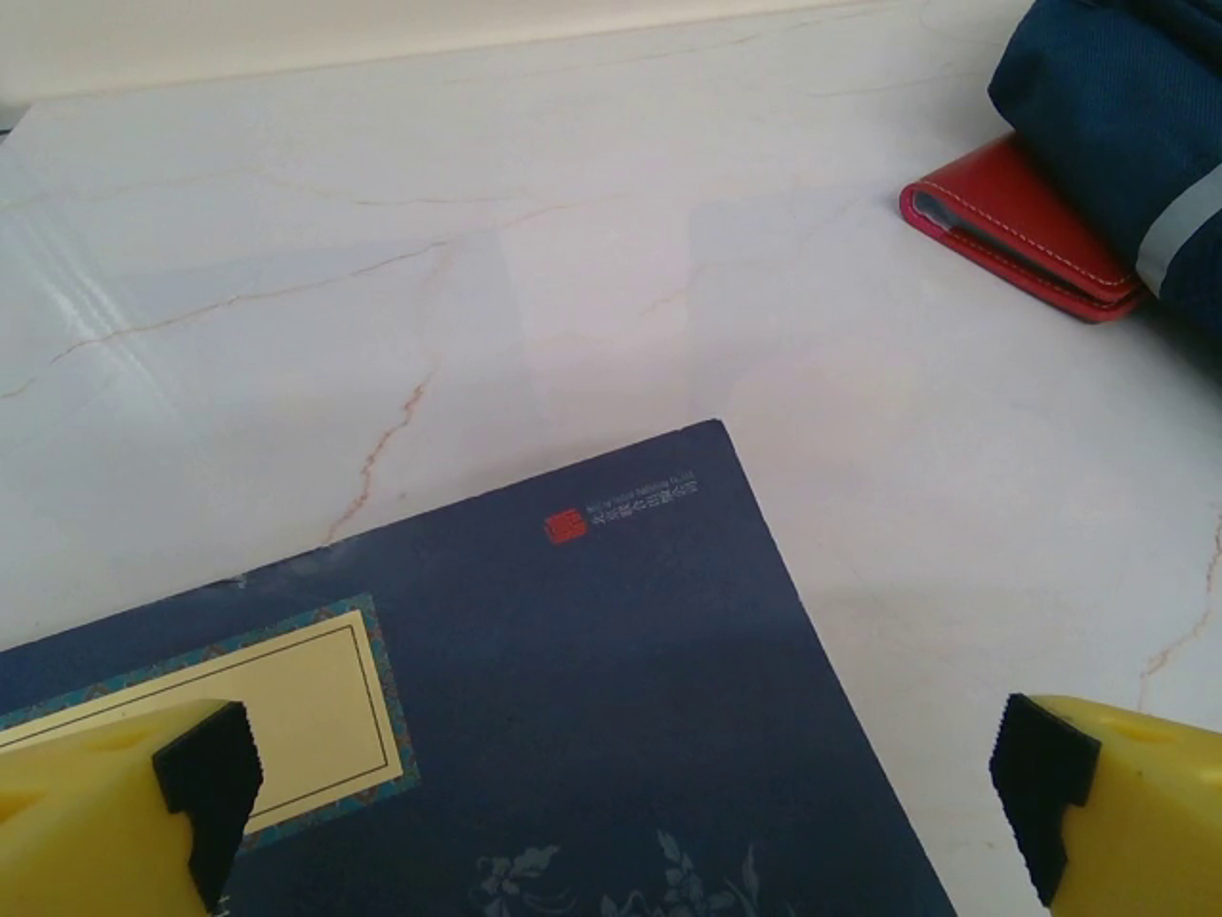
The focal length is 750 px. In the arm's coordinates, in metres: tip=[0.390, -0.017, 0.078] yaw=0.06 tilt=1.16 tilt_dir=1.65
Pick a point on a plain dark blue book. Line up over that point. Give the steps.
Plain dark blue book: pixel (575, 707)
Where the gripper would land: (640, 808)
Error right in the picture ≈ -0.011 m
Error up in the picture ≈ 0.016 m
Picture right, in the arm's axes = (cos(yaw), sin(yaw)) = (cos(0.06), sin(0.06)) = (0.998, 0.060)
Picture up, in the arm's axes = (-sin(yaw), cos(yaw)) = (-0.060, 0.998)
Move = error right * picture right + error up * picture up = -0.011 * (0.998, 0.060) + 0.016 * (-0.060, 0.998) = (-0.012, 0.015) m
Target = tip + move = (0.390, -0.017) + (-0.012, 0.015) = (0.378, -0.002) m
Distance to move = sqrt((-0.012)^2 + 0.015^2) = 0.019 m
Lined up already (within 0.02 m)? 0.019 < 0.02, so yes
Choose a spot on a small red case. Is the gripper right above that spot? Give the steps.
Small red case: pixel (1012, 224)
Where the gripper would land: (640, 808)
Error right in the picture ≈ 0.116 m
Error up in the picture ≈ 0.164 m
Picture right, in the arm's axes = (cos(yaw), sin(yaw)) = (cos(0.06), sin(0.06)) = (0.998, 0.060)
Picture up, in the arm's axes = (-sin(yaw), cos(yaw)) = (-0.060, 0.998)
Move = error right * picture right + error up * picture up = 0.116 * (0.998, 0.060) + 0.164 * (-0.060, 0.998) = (0.106, 0.171) m
Target = tip + move = (0.390, -0.017) + (0.106, 0.171) = (0.496, 0.154) m
Distance to move = sqrt(0.106^2 + 0.171^2) = 0.201 m
Lined up (within 0.02 m)? 0.201 >= 0.02, so no
